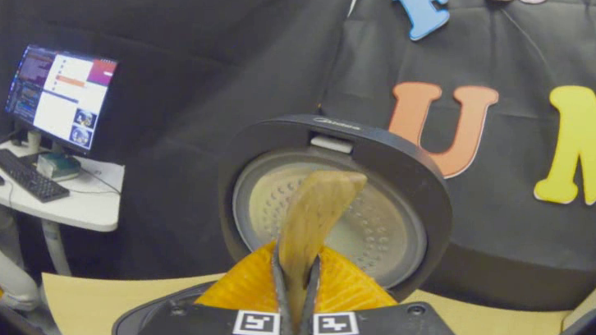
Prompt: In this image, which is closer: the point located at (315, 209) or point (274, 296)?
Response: point (274, 296)

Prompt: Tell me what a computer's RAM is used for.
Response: RAM temporarily holds the data and programs that a computer is actively using.

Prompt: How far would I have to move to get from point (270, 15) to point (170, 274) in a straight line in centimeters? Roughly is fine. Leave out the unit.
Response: 129

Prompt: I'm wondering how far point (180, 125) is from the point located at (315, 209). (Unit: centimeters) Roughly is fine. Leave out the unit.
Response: 95

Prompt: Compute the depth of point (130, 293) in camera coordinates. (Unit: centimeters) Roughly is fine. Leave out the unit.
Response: 32

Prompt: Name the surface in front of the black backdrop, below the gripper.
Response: A light wooden tabletop

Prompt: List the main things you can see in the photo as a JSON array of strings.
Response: ["gripper with orange fingers", "wooden utensil", "dark round appliance with an open lid", "computer monitor", "keyboard", "white desk", "large colored letters", "black backdrop", "light wooden table"]

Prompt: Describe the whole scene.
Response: A gripper with orange fingers and black-and-white markers holds a wooden utensil in front of a dark round appliance with its lid open. Behind it hangs a black backdrop with large colorful letters on it. To the left, a monitor and keyboard sit on a white desk.

